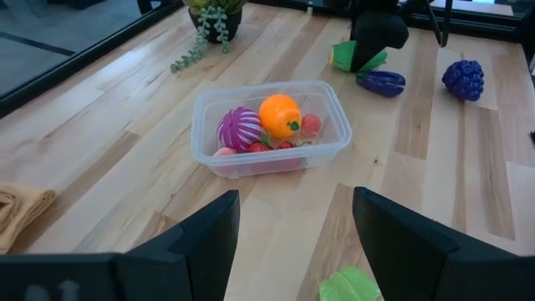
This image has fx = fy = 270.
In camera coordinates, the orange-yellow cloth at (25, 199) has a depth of 277 millimeters.
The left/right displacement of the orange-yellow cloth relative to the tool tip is 263 millimeters to the left.
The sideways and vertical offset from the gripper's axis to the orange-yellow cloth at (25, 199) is 263 millimeters to the left and 84 millimeters down.
